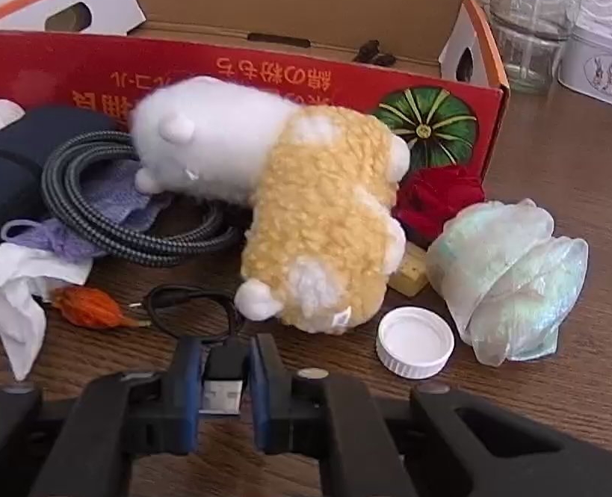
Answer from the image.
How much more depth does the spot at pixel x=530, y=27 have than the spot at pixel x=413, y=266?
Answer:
19.1cm
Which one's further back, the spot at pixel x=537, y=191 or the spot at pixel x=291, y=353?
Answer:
The spot at pixel x=537, y=191
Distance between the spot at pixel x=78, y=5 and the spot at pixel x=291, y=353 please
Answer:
35.4cm
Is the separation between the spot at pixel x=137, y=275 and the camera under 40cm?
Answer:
Yep
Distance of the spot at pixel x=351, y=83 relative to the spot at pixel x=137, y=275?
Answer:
13.7cm
